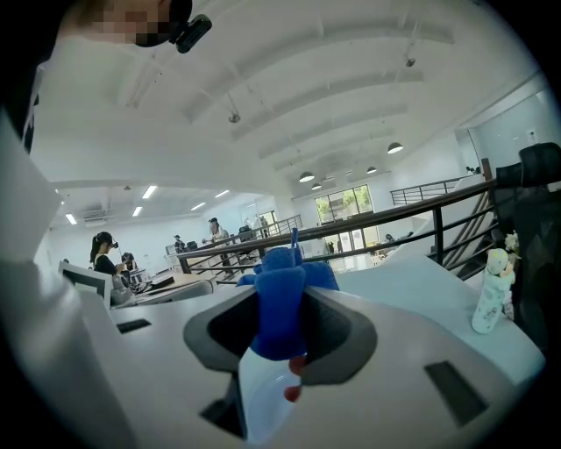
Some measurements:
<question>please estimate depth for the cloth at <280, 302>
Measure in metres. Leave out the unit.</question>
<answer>0.086</answer>
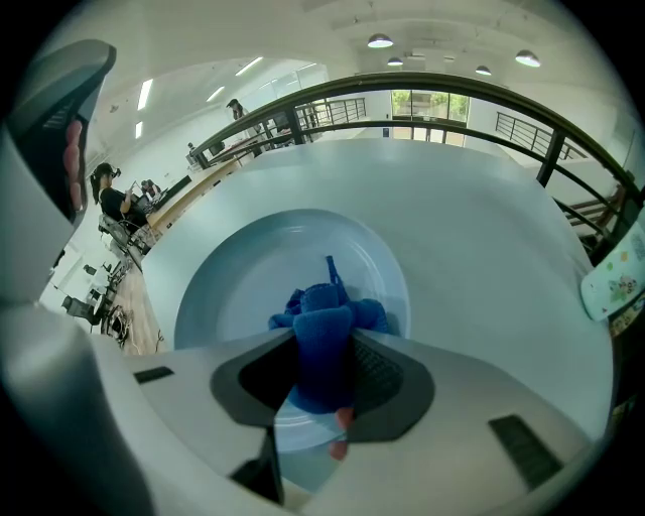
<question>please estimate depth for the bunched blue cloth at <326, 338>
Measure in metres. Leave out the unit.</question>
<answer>0.084</answer>
